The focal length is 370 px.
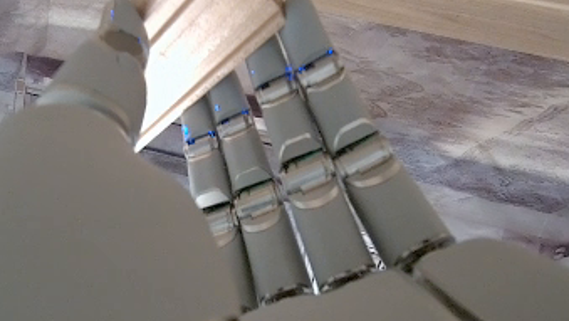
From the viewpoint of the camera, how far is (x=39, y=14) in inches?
26.68

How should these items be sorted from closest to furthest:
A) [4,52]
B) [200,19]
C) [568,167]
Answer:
[200,19] < [568,167] < [4,52]

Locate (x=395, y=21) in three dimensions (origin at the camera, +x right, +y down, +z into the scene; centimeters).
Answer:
(14.2, -16.9, 56.2)

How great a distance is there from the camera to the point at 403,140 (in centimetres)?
57.3

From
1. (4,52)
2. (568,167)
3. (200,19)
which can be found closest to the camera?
(200,19)

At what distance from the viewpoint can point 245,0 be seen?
0.408 feet

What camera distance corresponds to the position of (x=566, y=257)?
0.550 meters

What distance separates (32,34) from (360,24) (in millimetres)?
603

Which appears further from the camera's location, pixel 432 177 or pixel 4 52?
pixel 4 52

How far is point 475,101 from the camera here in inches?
22.61

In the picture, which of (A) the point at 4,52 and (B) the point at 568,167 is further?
(A) the point at 4,52

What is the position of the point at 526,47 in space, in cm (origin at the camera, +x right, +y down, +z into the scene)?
(29.6, -12.5, 55.1)

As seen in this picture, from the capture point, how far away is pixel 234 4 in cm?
12.4

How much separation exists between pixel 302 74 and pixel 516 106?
1.752 feet

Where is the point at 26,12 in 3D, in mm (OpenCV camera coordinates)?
(-507, -267, 688)

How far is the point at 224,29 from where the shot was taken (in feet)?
0.421

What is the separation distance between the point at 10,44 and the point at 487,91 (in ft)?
2.761

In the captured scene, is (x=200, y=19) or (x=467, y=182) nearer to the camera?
(x=200, y=19)

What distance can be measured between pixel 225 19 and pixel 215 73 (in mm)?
18

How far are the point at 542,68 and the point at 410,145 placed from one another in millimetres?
183

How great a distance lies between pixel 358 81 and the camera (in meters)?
0.589

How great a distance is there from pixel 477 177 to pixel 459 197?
3.4cm

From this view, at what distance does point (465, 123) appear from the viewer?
0.571 m
